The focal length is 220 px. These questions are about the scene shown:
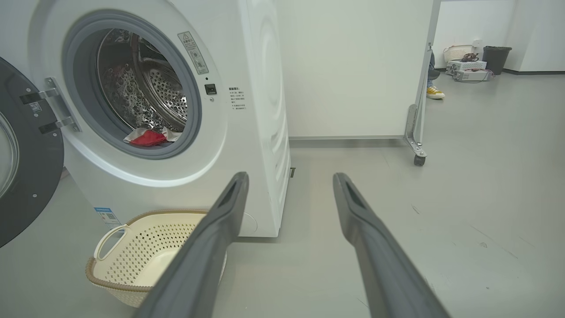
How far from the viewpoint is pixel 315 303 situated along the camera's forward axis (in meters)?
0.51

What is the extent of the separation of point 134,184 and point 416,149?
1.10m

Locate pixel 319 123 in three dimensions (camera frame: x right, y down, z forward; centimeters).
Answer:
(19.1, -26.8, 109.9)

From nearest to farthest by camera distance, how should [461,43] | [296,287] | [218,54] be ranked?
[218,54] < [296,287] < [461,43]

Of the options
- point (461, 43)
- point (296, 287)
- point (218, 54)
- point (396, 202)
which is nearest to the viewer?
point (218, 54)

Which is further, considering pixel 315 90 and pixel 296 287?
pixel 315 90

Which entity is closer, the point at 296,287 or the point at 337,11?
the point at 296,287

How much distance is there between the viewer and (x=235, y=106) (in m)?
0.47

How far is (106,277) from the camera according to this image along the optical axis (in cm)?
50.8

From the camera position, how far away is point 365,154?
1101mm

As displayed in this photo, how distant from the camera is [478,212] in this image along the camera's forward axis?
688 mm

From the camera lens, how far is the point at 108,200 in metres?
0.66

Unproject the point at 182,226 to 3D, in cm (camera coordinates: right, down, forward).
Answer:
(-30.5, 15.3, 65.4)

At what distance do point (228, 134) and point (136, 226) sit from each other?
403mm

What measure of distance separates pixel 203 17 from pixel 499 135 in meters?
1.51

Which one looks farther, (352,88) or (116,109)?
(352,88)

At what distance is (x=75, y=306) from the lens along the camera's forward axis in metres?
0.55

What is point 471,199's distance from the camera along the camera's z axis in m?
0.74

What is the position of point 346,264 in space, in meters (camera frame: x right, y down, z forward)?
(0.175, 0.242, 0.588)

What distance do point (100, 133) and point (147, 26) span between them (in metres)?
0.32

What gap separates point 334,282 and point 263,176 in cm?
32.4

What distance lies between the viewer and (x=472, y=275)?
20.21 inches

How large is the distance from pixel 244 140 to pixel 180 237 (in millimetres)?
397
